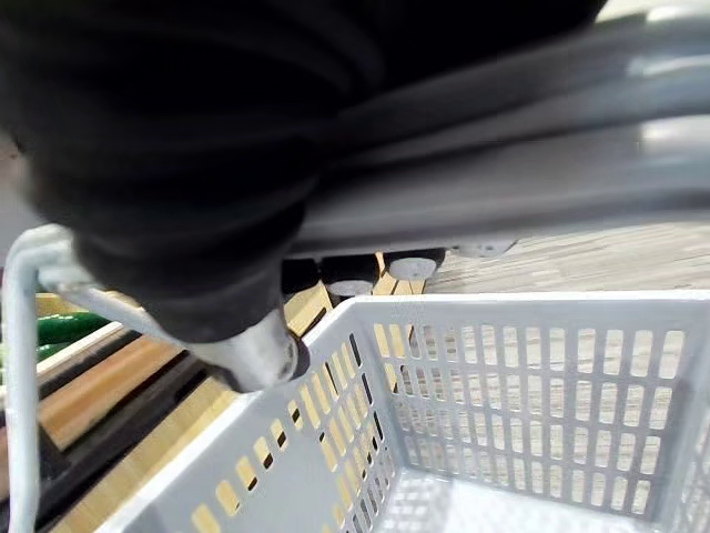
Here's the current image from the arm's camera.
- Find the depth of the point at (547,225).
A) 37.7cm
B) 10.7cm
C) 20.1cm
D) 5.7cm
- D
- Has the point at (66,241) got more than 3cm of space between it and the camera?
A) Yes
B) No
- A
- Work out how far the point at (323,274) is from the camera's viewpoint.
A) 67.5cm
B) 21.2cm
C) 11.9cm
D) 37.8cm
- C
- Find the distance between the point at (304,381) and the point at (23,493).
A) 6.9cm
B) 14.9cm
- B
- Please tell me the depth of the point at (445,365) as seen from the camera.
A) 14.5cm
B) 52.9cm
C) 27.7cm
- C
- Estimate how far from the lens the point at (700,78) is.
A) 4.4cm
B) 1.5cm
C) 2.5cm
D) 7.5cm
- A
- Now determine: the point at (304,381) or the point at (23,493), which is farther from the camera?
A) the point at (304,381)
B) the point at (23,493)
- A
